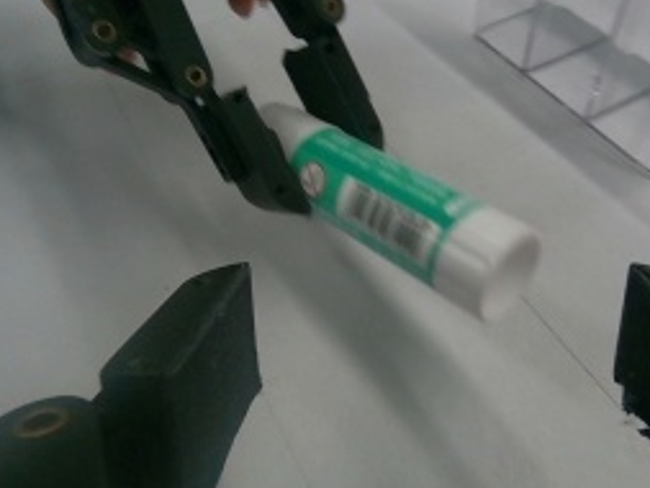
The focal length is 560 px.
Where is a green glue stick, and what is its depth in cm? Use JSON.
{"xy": [450, 237], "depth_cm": 13.4}
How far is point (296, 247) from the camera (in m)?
0.208
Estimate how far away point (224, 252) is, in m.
0.208
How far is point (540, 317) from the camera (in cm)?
19.0
